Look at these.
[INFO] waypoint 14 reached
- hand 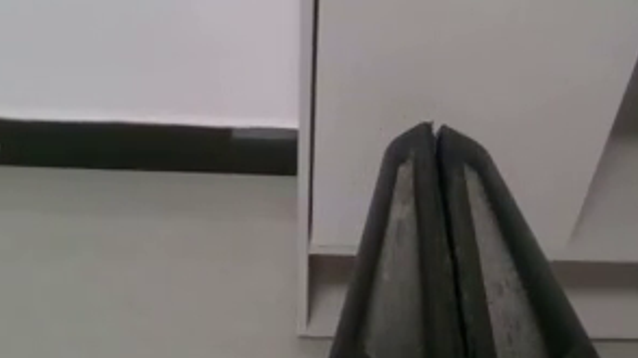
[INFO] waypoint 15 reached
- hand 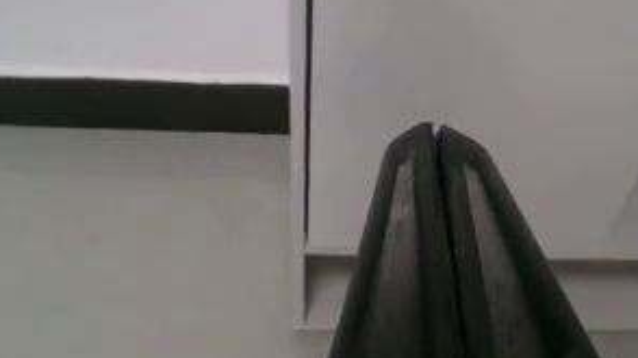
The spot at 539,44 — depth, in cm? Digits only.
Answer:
41.5
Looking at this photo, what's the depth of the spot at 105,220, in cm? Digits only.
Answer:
75.1
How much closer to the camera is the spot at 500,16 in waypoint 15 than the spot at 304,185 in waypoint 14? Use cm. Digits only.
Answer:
20.5
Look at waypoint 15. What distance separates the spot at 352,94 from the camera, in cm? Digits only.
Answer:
44.7
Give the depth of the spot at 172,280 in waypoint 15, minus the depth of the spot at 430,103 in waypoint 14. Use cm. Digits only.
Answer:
16.1
